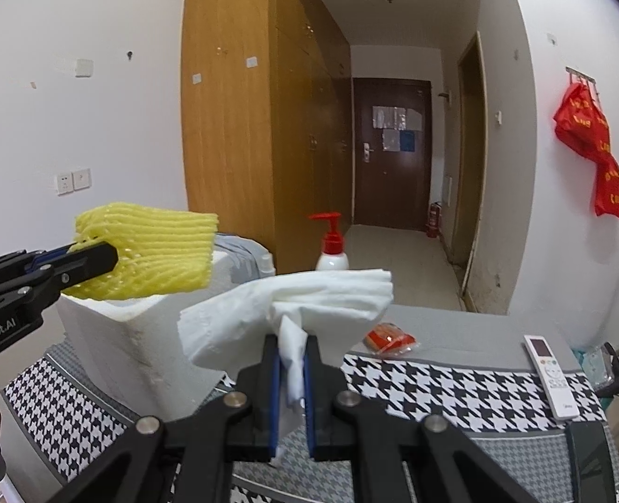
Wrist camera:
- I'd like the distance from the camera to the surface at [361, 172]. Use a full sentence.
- Along the camera's viewing axis, the surface at [361, 172] is 3728 millimetres out.
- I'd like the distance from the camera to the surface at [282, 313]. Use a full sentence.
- Along the camera's viewing axis, the surface at [282, 313] is 108 millimetres out.
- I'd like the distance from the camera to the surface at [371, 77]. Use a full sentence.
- Along the camera's viewing axis, the surface at [371, 77] is 3242 millimetres out.
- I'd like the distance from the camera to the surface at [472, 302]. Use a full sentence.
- Along the camera's viewing axis, the surface at [472, 302] is 1746 millimetres out.
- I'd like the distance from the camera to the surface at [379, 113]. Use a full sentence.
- Along the camera's viewing axis, the surface at [379, 113] is 3385 millimetres out.
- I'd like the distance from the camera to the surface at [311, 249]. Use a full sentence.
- Along the camera's viewing axis, the surface at [311, 249] is 2210 millimetres out.
